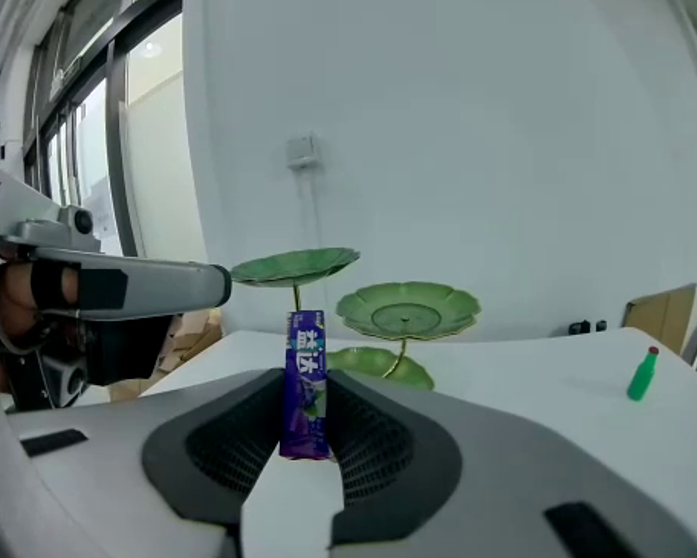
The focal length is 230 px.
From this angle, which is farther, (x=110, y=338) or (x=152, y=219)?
(x=152, y=219)

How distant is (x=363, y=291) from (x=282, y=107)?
54.8 centimetres

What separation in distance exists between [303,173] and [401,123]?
289 millimetres

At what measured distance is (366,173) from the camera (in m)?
0.565

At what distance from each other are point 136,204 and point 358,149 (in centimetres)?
143.9

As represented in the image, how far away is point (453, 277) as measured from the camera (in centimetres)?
61.5

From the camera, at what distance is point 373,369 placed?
43.9cm

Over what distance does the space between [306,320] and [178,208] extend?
4.274 ft

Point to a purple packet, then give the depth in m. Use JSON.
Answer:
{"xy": [309, 360], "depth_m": 0.108}

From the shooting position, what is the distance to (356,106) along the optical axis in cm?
51.1

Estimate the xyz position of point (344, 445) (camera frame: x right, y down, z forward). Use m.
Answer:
(0.000, 0.071, 0.088)

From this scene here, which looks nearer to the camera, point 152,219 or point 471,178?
point 471,178

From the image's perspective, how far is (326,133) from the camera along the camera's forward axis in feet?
1.781

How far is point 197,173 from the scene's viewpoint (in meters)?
0.582

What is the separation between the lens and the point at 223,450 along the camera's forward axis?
6.0 centimetres

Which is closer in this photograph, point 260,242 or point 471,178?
point 471,178

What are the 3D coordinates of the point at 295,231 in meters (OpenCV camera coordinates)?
(-0.149, -0.135, 0.633)

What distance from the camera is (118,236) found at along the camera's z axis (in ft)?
3.294
